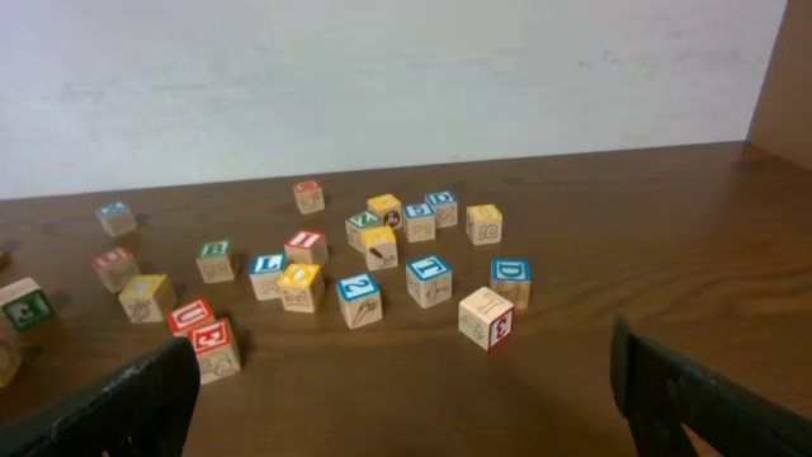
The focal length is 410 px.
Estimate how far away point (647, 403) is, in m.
0.08
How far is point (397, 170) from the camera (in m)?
0.61
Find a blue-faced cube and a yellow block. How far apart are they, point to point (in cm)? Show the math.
Blue-faced cube: at (426, 271), depth: about 35.0 cm
Yellow block: at (300, 273), depth: about 35.4 cm
Difference in the image plane: about 10.9 cm
Depth difference = 35.4 - 35.0 = 0.4 cm
Straight-line distance = sqrt(difference in the image plane^2 + depth difference^2) = sqrt(10.9^2 + 0.4^2) = 10.9 cm
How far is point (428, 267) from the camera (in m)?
0.35
